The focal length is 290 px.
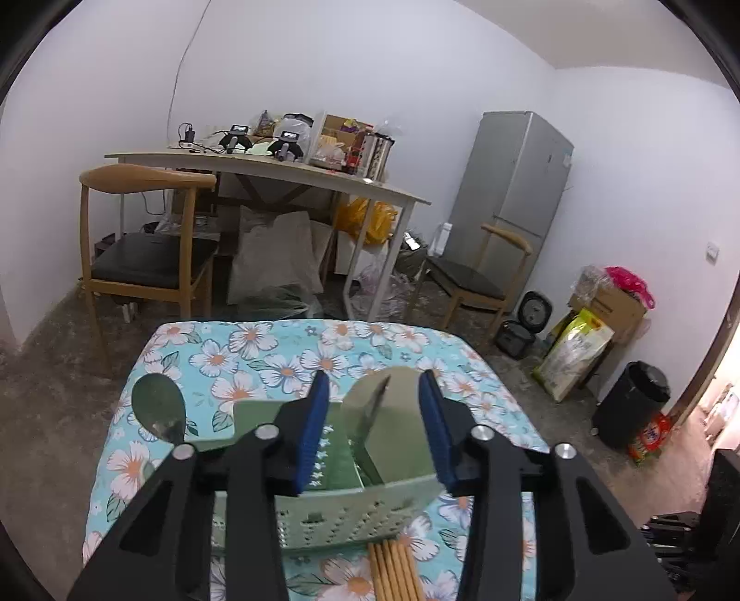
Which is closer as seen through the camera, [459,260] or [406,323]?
[406,323]

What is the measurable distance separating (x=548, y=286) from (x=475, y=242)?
2.422 feet

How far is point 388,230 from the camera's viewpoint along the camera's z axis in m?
1.855

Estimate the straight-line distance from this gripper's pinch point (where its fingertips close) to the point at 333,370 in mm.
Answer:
260

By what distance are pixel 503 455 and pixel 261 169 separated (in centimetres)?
92.3

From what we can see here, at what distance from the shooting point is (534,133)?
1.439m

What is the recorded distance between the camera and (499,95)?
1771 mm

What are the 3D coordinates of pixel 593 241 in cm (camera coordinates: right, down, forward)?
(164.5, -52.1, 157.4)

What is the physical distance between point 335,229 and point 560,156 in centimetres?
180.2

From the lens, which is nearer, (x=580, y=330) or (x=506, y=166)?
(x=580, y=330)

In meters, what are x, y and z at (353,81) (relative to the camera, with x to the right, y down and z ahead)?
(-0.123, -1.694, 1.581)

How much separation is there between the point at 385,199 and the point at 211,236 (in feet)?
2.196

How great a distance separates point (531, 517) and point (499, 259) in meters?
1.970

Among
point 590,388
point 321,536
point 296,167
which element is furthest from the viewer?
point 590,388

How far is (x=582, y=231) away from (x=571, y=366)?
1.130 m

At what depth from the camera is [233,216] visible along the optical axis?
1.441m

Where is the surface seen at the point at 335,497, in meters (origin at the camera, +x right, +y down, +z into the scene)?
(-0.017, 0.087, 0.113)

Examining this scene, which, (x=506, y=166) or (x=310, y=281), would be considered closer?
(x=310, y=281)

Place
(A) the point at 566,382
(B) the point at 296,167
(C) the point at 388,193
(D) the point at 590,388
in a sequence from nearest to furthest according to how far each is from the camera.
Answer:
1. (B) the point at 296,167
2. (C) the point at 388,193
3. (A) the point at 566,382
4. (D) the point at 590,388

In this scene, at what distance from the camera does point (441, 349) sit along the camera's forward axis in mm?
490

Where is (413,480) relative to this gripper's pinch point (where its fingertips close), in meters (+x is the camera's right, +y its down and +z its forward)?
(0.023, 0.053, -0.002)

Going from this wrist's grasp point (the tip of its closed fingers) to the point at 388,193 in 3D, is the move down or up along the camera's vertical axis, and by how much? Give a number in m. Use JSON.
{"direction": "up", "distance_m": 0.424}

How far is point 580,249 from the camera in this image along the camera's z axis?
5.546 ft

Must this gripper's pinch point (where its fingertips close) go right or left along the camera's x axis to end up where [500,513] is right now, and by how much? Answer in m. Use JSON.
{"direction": "right", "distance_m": 0.028}

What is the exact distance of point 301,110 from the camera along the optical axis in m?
1.628

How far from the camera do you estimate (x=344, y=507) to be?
12.4 centimetres

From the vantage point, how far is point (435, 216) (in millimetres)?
2270
